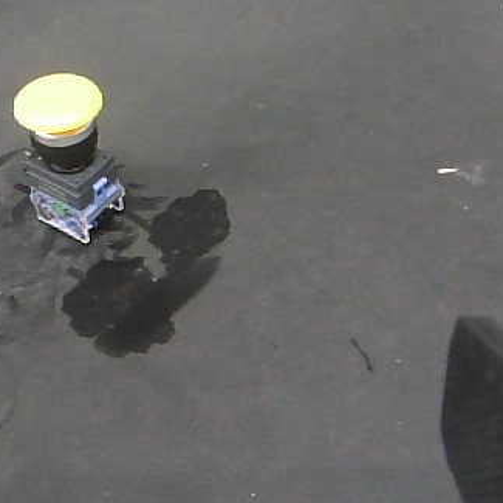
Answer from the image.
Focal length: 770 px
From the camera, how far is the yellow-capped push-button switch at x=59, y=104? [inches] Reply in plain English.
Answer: It's 13.2 inches away.
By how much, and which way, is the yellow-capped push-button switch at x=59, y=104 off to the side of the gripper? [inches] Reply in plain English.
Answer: Looks like 2.5 inches to the left.
